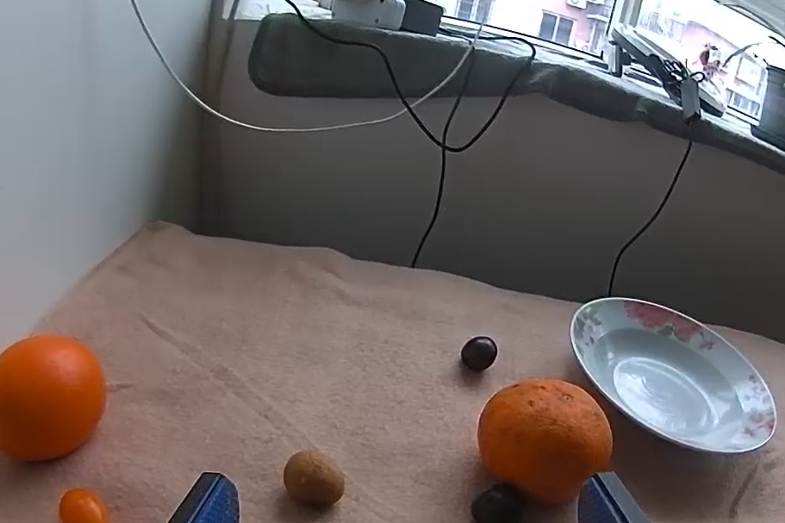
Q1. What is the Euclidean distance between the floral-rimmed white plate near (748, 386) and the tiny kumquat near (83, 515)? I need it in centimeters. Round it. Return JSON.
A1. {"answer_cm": 45}

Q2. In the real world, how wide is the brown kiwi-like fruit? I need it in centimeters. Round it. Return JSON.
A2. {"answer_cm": 3}

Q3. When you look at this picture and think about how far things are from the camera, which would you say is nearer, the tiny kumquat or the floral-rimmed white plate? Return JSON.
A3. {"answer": "tiny kumquat"}

